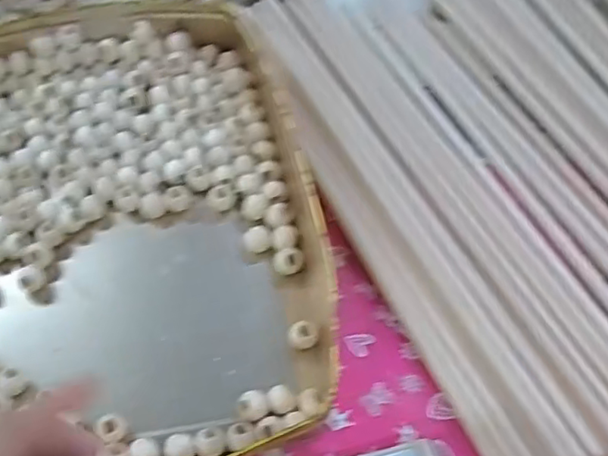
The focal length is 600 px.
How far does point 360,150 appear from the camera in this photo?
509 millimetres

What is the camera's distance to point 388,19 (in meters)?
0.597

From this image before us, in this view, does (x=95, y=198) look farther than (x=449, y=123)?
No

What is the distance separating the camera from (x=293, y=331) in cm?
41.7

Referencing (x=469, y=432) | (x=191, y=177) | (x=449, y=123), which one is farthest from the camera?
(x=449, y=123)

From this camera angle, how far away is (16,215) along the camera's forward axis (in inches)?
16.98

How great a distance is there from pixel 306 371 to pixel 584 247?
235 millimetres

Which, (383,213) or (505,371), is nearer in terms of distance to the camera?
(505,371)

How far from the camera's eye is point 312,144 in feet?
1.662

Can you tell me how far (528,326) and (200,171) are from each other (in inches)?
10.35

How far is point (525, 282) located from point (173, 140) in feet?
0.938

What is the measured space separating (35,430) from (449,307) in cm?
30.7

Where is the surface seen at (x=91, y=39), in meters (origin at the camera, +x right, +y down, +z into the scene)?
(-0.180, -0.157, 0.502)

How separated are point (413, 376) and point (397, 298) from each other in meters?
0.056

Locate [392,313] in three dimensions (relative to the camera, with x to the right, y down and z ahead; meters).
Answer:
(0.061, 0.064, 0.453)

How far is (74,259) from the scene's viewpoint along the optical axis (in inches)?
17.09

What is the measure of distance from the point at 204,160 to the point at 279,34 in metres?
0.151

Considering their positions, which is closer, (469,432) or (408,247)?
(469,432)

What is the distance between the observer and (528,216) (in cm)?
50.6

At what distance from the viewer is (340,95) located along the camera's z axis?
1.757ft

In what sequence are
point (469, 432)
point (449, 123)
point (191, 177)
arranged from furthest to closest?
point (449, 123), point (191, 177), point (469, 432)

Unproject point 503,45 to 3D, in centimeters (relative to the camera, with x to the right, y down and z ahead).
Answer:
(16.7, -15.5, 58.5)

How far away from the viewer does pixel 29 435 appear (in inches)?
8.85
